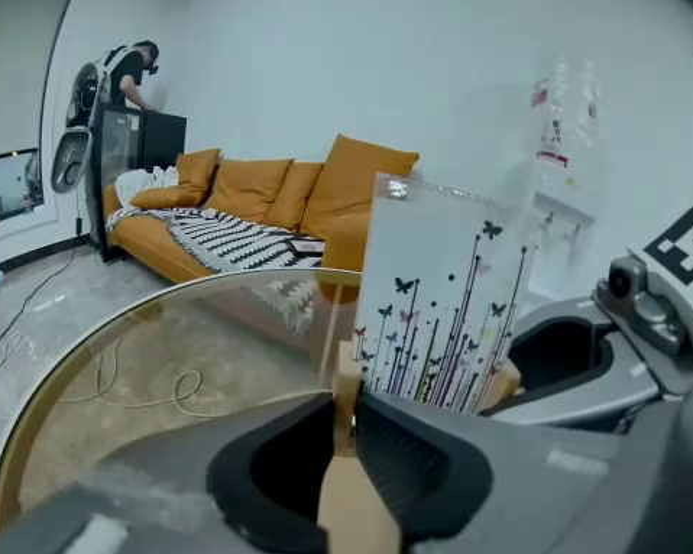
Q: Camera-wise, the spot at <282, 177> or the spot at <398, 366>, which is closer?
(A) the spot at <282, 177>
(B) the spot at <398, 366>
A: (B) the spot at <398, 366>
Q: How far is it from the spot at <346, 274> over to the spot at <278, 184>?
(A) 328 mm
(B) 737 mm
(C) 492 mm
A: (B) 737 mm
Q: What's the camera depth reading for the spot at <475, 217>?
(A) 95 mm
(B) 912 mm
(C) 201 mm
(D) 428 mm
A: (A) 95 mm
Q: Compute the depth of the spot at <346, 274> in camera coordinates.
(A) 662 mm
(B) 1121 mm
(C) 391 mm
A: (C) 391 mm
